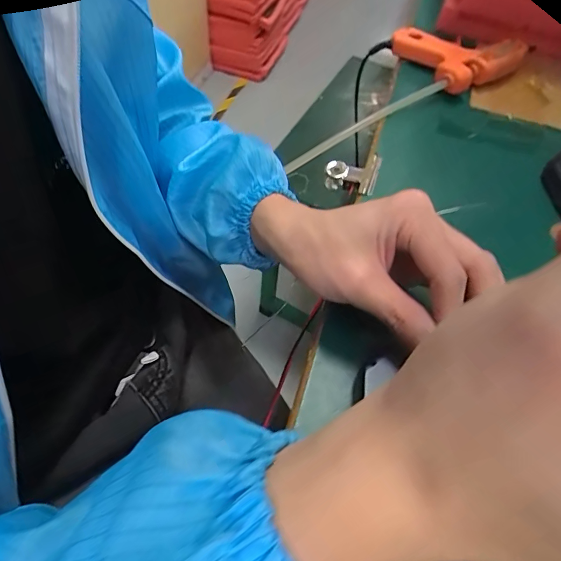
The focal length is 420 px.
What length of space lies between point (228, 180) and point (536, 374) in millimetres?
259

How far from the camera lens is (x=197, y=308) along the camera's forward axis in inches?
16.85

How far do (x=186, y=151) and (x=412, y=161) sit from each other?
25.5 cm

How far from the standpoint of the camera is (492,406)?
72mm

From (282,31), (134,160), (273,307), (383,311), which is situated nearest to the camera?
(383,311)

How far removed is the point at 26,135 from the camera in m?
0.277

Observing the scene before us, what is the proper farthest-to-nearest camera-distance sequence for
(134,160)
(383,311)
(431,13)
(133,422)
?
(431,13), (133,422), (134,160), (383,311)

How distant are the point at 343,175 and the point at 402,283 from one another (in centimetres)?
16.3

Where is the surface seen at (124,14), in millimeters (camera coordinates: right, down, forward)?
(-103, -175, 276)

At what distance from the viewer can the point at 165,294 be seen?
37.6cm

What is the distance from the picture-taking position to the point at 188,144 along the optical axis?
0.365m

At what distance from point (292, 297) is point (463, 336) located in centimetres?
98.3

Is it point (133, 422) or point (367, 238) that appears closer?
point (367, 238)

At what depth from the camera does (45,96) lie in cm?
21.6

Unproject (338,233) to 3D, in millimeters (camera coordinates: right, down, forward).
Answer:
(33, -26, 239)

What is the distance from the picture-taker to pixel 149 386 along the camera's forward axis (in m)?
0.375

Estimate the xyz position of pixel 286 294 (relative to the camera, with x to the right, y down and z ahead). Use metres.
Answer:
(0.016, 0.035, 1.070)

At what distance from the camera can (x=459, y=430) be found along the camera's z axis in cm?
7.9

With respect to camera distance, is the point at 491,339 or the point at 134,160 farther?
the point at 134,160

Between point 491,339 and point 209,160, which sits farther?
point 209,160

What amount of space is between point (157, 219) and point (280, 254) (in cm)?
12.2

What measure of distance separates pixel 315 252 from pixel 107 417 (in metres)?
0.241

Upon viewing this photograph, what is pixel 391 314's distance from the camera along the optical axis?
0.753 feet
